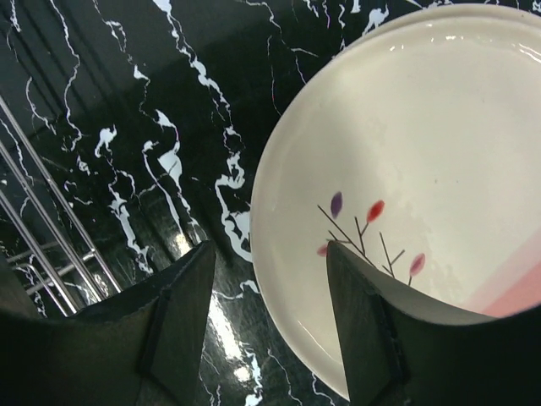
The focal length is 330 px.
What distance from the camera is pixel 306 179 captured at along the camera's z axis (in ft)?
0.672

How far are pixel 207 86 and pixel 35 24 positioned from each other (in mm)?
122

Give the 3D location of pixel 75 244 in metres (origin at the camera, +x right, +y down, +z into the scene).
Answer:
(-0.139, 0.027, 0.231)

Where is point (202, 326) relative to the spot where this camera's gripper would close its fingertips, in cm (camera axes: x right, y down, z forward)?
(-2.4, 2.4, -2.8)

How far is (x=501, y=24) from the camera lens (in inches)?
6.90

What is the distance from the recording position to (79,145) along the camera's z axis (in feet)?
0.733

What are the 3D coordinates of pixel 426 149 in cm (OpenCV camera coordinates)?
(9.2, -3.4, 19.8)

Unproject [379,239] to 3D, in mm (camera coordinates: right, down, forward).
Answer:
(66, 21, 208)

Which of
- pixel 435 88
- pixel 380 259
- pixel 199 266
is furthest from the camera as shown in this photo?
pixel 380 259

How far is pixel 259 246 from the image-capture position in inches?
8.16

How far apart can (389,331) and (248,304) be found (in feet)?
0.548

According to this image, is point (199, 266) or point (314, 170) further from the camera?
point (314, 170)

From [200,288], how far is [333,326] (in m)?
0.125

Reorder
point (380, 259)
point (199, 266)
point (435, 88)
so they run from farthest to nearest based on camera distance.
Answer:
point (380, 259)
point (435, 88)
point (199, 266)

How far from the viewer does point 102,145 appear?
22.2 centimetres

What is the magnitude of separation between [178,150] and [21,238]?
132mm

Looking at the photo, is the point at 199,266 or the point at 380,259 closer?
the point at 199,266

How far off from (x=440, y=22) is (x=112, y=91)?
0.669 feet

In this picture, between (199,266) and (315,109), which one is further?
(315,109)

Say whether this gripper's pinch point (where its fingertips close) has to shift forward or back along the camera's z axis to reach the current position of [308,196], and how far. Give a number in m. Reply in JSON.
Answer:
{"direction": "forward", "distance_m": 0.057}

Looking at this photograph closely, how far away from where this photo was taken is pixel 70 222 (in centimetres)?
22.9

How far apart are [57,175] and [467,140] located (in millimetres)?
266

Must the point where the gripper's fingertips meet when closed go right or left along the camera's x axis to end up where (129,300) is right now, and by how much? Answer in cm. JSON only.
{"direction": "left", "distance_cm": 3.4}

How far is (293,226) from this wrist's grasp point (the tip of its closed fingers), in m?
0.061

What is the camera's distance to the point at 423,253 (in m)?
0.207

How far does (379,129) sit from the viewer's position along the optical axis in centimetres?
19.9

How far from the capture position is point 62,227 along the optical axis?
23.0 cm
